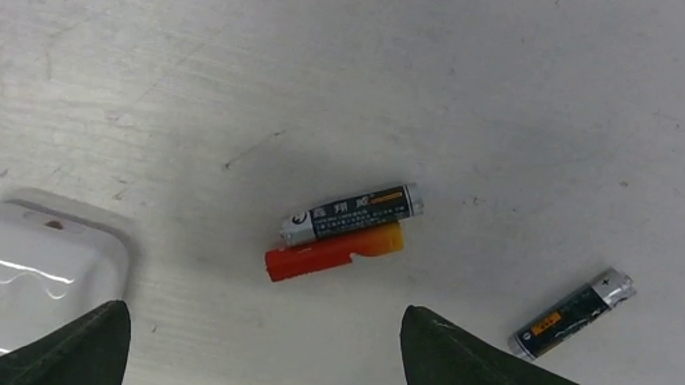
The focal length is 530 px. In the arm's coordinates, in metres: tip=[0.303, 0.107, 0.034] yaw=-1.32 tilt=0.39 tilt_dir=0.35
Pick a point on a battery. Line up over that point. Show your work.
Battery: pixel (606, 290)
Where the gripper would land: (266, 280)
Error right in the picture: about 0.107 m
Error up in the picture: about -0.002 m
Picture right, in the arm's axes = (cos(yaw), sin(yaw)) = (cos(-1.32), sin(-1.32)) = (0.248, -0.969)
Picture up, in the arm's axes = (-sin(yaw), cos(yaw)) = (0.969, 0.248)
Move = error right * picture right + error up * picture up = 0.107 * (0.248, -0.969) + (-0.002) * (0.969, 0.248) = (0.025, -0.104) m
Target = tip + move = (0.303, 0.107) + (0.025, -0.104) = (0.328, 0.003) m
Length of the move = sqrt(0.025^2 + (-0.104)^2) = 0.107 m
Lined up before moving (within 0.02 m)? 0.107 >= 0.02, so no
